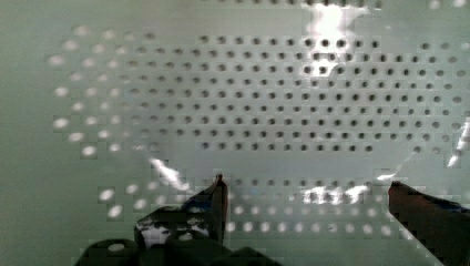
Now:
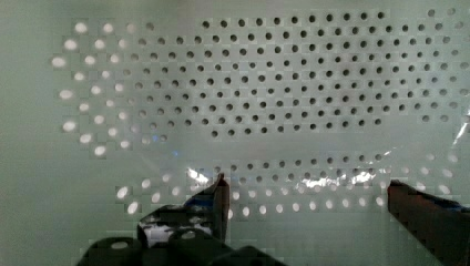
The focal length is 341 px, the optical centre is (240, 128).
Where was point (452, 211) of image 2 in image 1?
on the gripper
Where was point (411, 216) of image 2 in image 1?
on the gripper
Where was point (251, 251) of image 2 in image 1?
on the gripper
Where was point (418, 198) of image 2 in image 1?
on the gripper
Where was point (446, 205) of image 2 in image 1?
on the gripper
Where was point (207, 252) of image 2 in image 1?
on the gripper
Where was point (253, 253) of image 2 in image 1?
on the gripper
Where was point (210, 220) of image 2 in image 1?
on the gripper
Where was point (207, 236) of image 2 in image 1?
on the gripper
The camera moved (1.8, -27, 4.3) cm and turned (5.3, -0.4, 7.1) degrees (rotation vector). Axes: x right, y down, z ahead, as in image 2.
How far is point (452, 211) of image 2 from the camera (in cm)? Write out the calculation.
Match in image 1: it moves with the camera, so can't triangulate
Estimated depth ≈ 12.5 cm
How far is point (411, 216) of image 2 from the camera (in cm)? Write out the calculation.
Match in image 1: it moves with the camera, so can't triangulate
Estimated depth ≈ 15.2 cm
